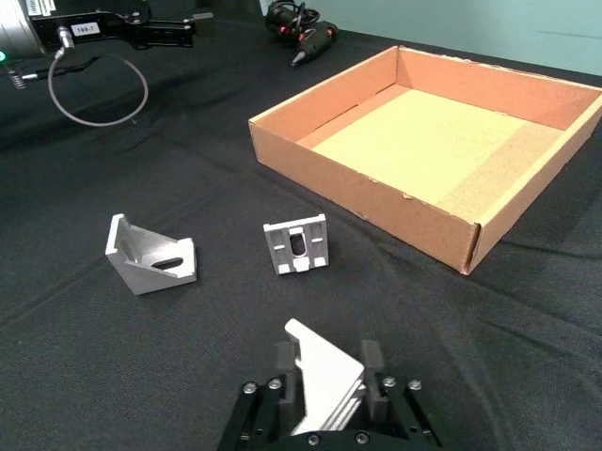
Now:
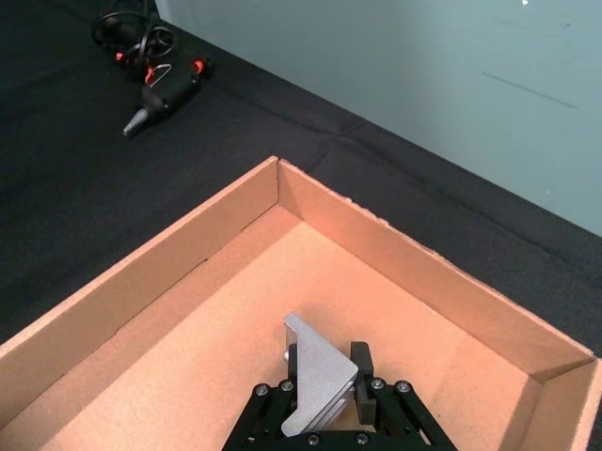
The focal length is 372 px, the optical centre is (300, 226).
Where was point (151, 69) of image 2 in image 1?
[302, 34]
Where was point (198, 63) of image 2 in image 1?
[329, 30]
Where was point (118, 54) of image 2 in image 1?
[282, 28]
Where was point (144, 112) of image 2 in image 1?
[303, 52]
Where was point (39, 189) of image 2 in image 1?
[251, 91]
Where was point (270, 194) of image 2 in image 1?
[391, 73]
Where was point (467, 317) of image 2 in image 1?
[527, 106]
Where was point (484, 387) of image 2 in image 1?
[542, 138]
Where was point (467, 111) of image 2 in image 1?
hidden
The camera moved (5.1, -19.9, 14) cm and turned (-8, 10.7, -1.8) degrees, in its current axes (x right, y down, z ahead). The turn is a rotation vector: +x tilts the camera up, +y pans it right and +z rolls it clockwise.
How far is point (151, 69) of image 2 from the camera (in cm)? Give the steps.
Same point in image 1: (302, 34)
Lens distortion: small
With the camera's turn undone = (302, 34) rotated by (8, -10.7, 1.8) degrees = (236, -42)
Shift in y = -42 - 69 = -111 px
Pixels from centre = -42 - 226 = -268 px
Depth = (focal length * move down - pixels from centre * move ahead) / shift = (372 * (-19.9) - (-268) * 14) / (-111) = (-7402.8 - (-3752)) / (-111) = -3650.8 / (-111) = 32.9 cm
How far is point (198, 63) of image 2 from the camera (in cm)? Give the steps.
Same point in image 1: (329, 30)
Lens distortion: small
With the camera's turn undone = (329, 30) rotated by (8, -10.7, 1.8) degrees = (266, -43)
Shift in y = -43 - 63 = -106 px
Pixels from centre = -43 - 226 = -269 px
Depth = (focal length * move down - pixels from centre * move ahead) / shift = (372 * (-19.9) - (-269) * 14) / (-106) = (-7402.8 - (-3766)) / (-106) = -3636.8 / (-106) = 34.3 cm
